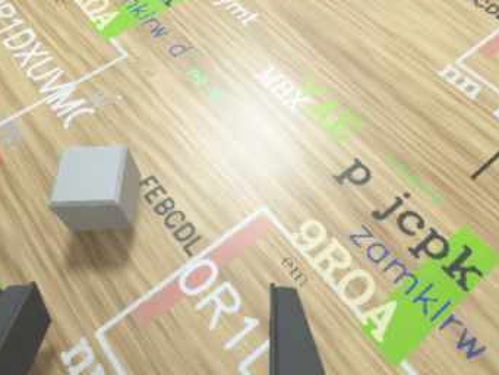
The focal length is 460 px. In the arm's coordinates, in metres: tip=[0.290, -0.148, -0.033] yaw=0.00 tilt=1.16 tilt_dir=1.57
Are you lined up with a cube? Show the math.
Cube: pixel (95, 188)
Going straight down, the gripper lands at: (167, 314)
Error right in the picture ≈ -0.022 m
Error up in the picture ≈ 0.032 m
Picture right, in the arm's axes = (cos(yaw), sin(yaw)) = (cos(0.00), sin(0.00)) = (1.000, 0.000)
Picture up, in the arm's axes = (-sin(yaw), cos(yaw)) = (0.000, 1.000)
Move = error right · picture right + error up · picture up = -0.022 · (1.000, 0.000) + 0.032 · (0.000, 1.000) = (-0.022, 0.032) m
Goal = tip + move = (0.290, -0.148) + (-0.022, 0.032) = (0.268, -0.116) m
Distance to move = √((-0.022)² + 0.032²) = 0.039 m
Lined up (within 0.02 m)? 0.039 ≥ 0.02, so no
